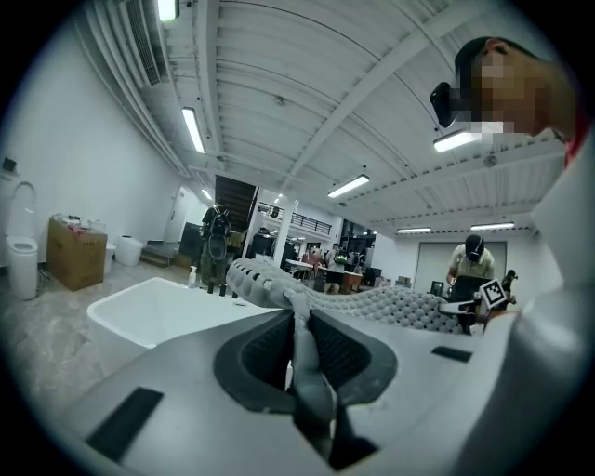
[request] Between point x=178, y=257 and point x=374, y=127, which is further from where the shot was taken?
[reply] Point x=178, y=257.
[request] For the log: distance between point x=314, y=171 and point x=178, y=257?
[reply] About 12.9 ft.
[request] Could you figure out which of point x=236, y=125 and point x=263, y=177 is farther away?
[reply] Point x=263, y=177.
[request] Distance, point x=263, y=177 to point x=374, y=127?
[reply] About 9.8 ft.
